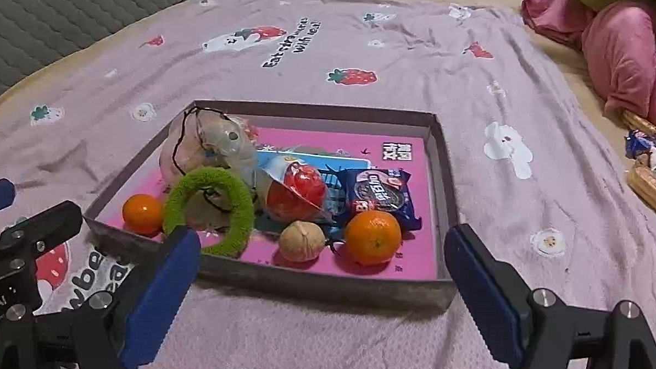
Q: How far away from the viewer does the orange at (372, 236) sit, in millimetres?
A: 218 mm
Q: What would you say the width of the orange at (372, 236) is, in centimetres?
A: 4.0 cm
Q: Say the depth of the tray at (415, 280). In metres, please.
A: 0.186 m
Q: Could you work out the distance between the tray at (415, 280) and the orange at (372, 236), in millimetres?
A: 44 mm
